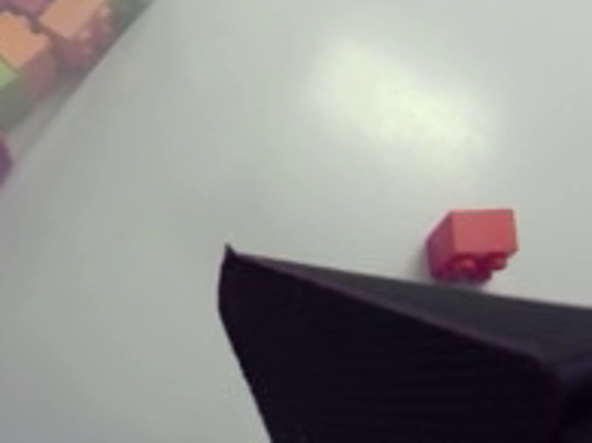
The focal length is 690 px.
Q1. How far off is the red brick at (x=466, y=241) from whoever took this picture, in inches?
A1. About 11.3 inches

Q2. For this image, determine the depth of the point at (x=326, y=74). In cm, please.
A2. About 34.3 centimeters

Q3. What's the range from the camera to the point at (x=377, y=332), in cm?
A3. About 7.8 centimeters

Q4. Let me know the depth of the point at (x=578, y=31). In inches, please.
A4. About 14.8 inches

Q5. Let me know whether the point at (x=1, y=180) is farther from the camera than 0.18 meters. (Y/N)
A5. Y

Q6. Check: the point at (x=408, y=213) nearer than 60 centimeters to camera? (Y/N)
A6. Y

